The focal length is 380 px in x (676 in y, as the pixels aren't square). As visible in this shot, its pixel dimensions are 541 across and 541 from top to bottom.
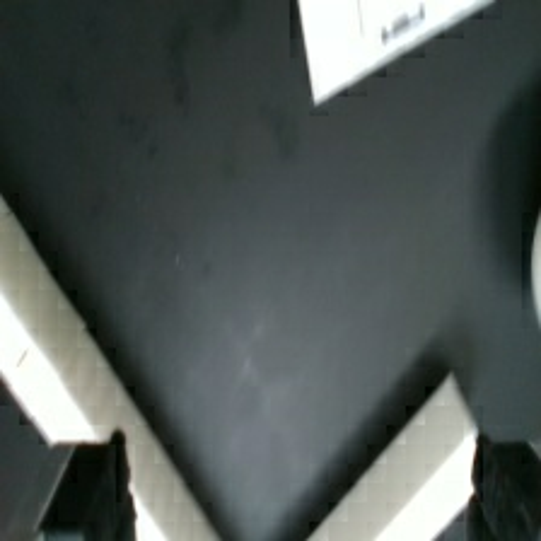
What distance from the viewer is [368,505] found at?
226 millimetres

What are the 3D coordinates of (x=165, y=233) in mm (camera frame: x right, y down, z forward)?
(-59, -10, 206)

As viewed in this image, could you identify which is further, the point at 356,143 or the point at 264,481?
the point at 264,481

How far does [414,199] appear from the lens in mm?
205

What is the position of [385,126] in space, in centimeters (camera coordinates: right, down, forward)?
(5.7, -4.0, 19.7)

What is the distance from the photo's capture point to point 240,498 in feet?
0.80

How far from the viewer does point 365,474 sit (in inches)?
9.42

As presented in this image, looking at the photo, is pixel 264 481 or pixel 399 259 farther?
pixel 264 481

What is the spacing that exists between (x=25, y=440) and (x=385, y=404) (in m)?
0.22

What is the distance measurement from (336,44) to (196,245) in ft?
0.31

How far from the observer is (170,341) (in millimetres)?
220

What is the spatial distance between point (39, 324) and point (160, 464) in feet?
0.26

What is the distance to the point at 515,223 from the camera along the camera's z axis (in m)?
0.21

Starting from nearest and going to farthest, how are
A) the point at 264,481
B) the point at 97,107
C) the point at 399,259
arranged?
the point at 97,107
the point at 399,259
the point at 264,481

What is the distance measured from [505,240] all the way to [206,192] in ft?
0.54

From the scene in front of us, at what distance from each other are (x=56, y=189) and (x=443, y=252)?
8.21 inches

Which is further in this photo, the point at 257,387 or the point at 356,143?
the point at 257,387

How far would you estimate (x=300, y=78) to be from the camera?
7.53 inches

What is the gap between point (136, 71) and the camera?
0.19 metres

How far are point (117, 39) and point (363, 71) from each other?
0.12m

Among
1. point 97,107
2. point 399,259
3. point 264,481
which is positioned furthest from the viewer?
point 264,481

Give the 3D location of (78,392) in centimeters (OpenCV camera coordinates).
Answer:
(-10.0, 3.6, 19.6)

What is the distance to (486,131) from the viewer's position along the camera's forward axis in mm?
199
